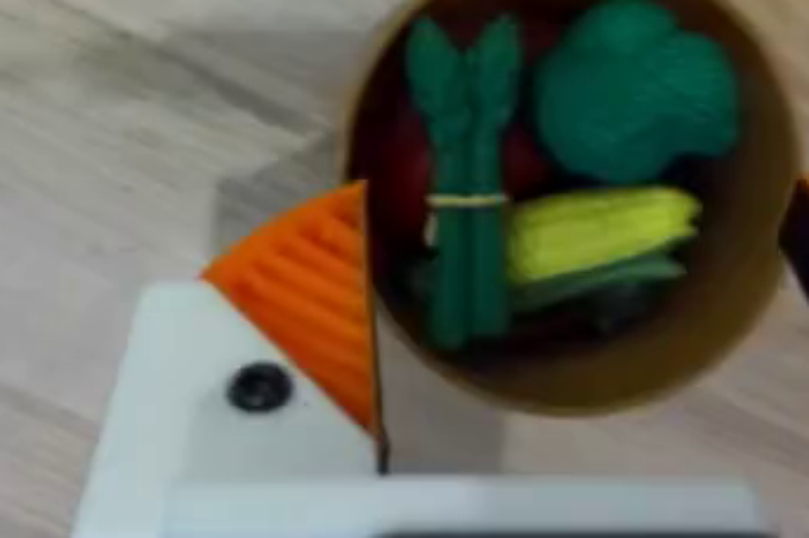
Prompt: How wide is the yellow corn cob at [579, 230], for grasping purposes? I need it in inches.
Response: approx. 0.9 inches

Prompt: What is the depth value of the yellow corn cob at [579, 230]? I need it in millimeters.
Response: approx. 259 millimeters

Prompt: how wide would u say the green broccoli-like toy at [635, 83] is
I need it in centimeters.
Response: approx. 5.4 centimeters

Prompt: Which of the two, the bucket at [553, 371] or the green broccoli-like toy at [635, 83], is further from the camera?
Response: the bucket

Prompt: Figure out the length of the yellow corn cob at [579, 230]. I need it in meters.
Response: approx. 0.058 meters

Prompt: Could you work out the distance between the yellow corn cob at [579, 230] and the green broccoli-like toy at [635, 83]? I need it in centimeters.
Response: approx. 4.8 centimeters

